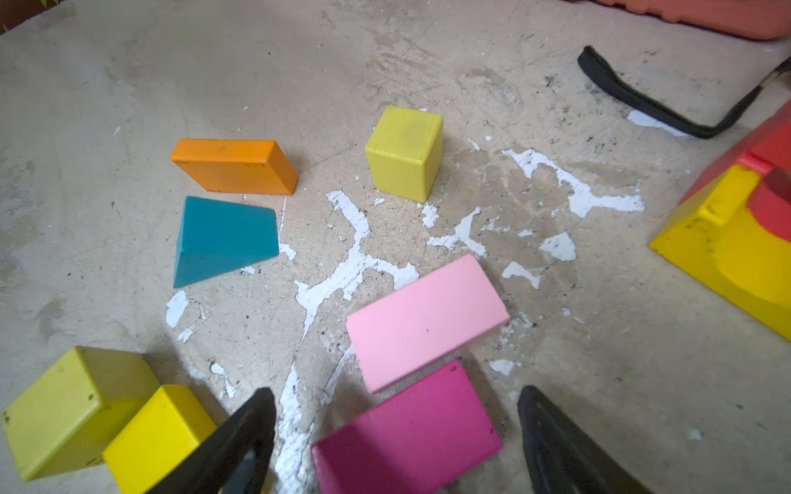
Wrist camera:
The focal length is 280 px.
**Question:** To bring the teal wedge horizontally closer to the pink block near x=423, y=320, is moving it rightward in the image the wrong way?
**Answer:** No

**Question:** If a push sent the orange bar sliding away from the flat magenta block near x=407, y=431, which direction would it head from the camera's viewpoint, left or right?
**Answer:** Left

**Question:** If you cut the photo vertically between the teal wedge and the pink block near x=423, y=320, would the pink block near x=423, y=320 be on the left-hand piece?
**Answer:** No

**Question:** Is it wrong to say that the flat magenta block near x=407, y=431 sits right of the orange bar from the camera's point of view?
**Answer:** No

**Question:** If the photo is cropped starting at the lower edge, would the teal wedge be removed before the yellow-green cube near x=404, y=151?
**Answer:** Yes

